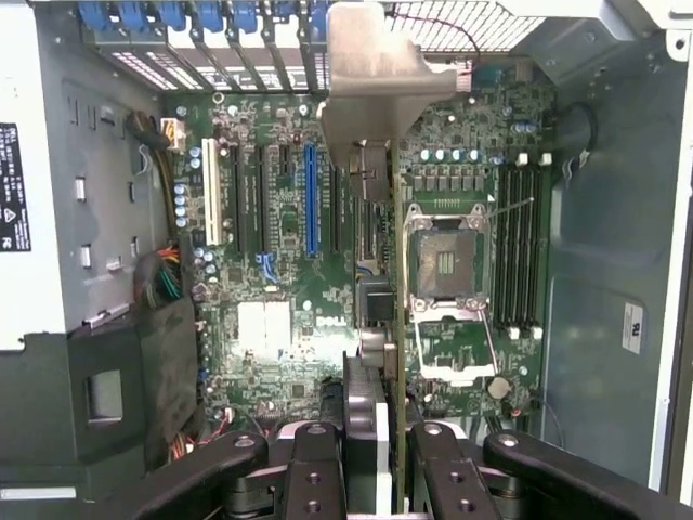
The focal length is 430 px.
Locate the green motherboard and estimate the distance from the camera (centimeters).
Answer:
[283, 270], 36.8 centimeters

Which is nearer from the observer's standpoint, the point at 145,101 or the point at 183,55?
the point at 183,55

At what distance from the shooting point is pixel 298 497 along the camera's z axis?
7.6 cm

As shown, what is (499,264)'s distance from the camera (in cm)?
37.0

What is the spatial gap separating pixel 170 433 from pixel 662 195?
0.35 meters

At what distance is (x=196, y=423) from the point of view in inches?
14.31

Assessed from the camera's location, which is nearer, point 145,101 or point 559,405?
point 145,101

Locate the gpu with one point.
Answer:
(379, 86)

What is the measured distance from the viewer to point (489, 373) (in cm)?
33.6

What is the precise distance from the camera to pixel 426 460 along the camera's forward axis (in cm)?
9.0

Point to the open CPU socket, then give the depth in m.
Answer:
(446, 259), 0.369 m

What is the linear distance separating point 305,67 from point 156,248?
0.591 ft

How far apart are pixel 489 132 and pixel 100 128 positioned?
0.955 feet

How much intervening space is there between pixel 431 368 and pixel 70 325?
0.25 m

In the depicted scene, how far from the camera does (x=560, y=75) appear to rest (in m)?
0.30

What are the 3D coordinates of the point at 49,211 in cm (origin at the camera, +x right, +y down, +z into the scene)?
(-15.2, -2.7, 21.6)

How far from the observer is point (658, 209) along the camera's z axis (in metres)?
0.23

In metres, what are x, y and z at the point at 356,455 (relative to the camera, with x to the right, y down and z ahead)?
(0.003, 0.049, 0.109)

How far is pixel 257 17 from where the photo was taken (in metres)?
0.23

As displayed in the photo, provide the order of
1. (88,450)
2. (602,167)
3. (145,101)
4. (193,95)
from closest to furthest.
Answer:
(88,450), (602,167), (145,101), (193,95)
